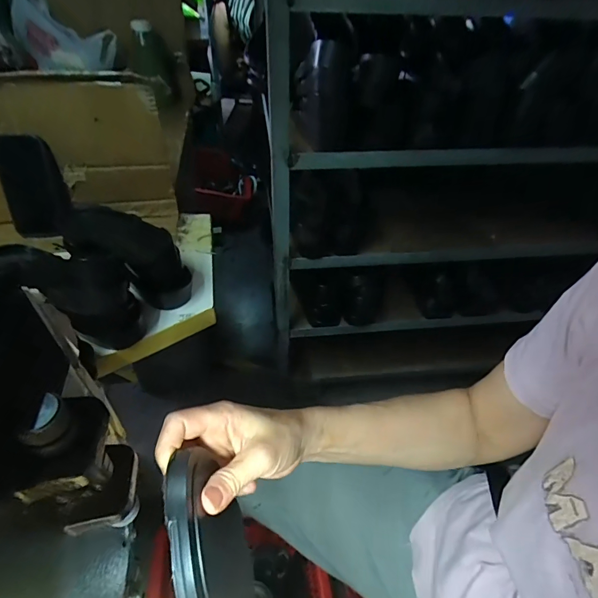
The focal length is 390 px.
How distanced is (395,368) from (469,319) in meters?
0.249

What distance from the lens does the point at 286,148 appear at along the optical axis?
0.682 meters

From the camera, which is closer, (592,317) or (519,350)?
(592,317)

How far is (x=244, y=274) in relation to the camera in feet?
5.086

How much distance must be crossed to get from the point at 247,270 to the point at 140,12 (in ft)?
2.862

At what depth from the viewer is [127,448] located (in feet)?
0.504

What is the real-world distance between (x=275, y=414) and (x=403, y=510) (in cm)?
30.3

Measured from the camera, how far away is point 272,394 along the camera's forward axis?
115.9 cm

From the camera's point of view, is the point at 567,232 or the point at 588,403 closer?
the point at 588,403

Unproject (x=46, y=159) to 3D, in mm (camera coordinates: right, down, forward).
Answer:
(-414, -228, 634)

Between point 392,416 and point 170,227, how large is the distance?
52.9 centimetres

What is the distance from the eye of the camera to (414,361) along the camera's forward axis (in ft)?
3.697

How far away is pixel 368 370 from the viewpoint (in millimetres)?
1113

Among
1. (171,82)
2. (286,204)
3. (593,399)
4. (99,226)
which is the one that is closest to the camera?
(593,399)

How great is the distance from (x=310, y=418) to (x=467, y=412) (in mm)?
177

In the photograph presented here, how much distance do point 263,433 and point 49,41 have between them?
4.188ft

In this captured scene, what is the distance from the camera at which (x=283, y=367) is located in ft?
3.573

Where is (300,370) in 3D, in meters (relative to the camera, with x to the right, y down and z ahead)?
(0.004, 0.201, 1.091)

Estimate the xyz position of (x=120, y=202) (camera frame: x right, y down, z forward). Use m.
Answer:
(-0.329, -0.178, 0.715)

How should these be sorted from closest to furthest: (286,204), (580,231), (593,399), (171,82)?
(593,399)
(286,204)
(580,231)
(171,82)

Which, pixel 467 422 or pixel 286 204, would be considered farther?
pixel 286 204

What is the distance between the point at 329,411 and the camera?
0.359 meters

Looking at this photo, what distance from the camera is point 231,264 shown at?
1.542 metres
